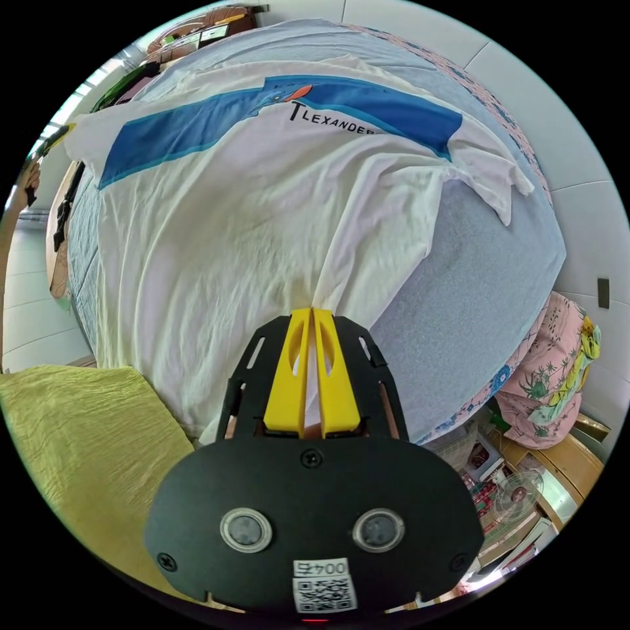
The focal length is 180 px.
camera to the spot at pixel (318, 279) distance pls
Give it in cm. 20.6cm
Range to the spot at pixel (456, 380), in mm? 235mm
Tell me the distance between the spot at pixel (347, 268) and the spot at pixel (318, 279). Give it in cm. 3.6cm
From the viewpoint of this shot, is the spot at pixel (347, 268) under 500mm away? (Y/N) Y
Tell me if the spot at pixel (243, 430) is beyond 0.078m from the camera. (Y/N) N
